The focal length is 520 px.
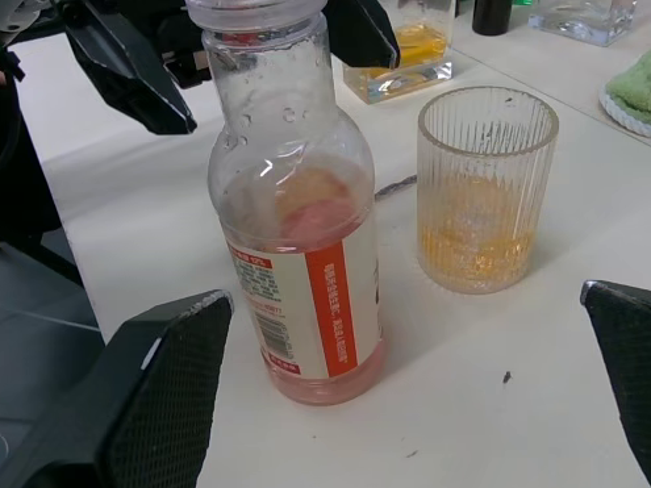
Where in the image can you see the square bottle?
(401, 25)

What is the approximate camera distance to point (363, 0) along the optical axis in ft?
0.625

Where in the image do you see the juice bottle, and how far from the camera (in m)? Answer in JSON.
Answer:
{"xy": [296, 204], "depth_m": 0.173}

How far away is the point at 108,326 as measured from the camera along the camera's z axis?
29.3 centimetres

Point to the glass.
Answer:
[487, 188]

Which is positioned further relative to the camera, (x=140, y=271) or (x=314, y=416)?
(x=140, y=271)

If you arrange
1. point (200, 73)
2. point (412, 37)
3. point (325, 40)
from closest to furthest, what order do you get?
point (325, 40) < point (200, 73) < point (412, 37)

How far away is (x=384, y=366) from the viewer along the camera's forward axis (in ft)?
0.854

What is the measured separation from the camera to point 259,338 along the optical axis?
0.231 metres

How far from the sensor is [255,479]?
0.223m

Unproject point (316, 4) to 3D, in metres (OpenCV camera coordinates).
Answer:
(-0.002, -0.066, 0.146)

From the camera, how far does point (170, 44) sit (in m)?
0.204

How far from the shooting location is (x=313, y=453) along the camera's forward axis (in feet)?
0.750

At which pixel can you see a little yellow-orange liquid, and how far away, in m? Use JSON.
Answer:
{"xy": [476, 246], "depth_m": 0.268}

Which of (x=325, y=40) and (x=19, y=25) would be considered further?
(x=19, y=25)

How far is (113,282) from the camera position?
32.2 cm

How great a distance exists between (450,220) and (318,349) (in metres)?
0.100

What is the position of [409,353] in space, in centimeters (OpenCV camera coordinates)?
(4.4, 5.7, 26.4)

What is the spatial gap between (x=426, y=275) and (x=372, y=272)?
101mm

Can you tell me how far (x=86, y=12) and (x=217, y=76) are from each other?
0.185 feet

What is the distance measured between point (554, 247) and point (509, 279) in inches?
1.84
